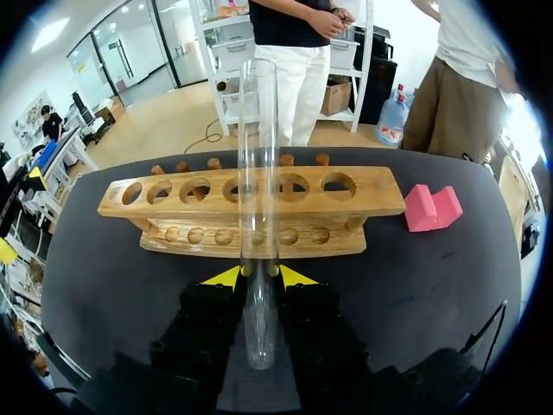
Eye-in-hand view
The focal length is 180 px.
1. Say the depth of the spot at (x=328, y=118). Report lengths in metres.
approx. 1.323 m
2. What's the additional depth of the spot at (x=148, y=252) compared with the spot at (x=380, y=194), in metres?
approx. 0.081 m
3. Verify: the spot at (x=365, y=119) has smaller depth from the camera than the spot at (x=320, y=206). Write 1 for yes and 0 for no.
0
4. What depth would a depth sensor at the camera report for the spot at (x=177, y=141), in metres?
approx. 1.605 m
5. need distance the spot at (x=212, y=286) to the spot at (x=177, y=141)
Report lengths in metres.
approx. 1.862 m
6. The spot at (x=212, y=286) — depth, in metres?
approx. 0.077 m
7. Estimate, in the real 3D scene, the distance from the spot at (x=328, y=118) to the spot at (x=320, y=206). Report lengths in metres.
approx. 1.488 m
